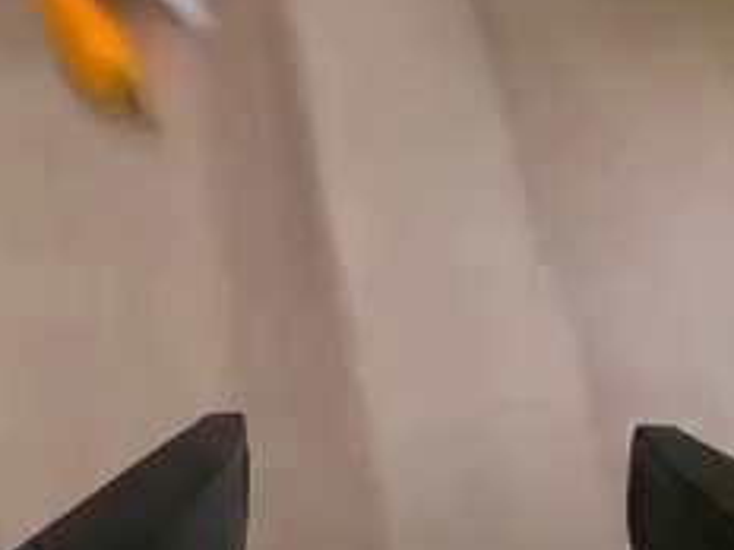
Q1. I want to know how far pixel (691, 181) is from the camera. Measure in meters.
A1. 0.224 meters

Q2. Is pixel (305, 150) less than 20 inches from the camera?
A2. yes

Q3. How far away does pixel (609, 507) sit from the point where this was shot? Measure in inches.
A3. 8.4 inches

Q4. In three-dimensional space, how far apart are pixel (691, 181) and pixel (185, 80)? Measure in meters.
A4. 0.118 meters

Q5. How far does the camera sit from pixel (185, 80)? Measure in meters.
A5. 0.245 meters

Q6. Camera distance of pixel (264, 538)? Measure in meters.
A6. 0.221 meters

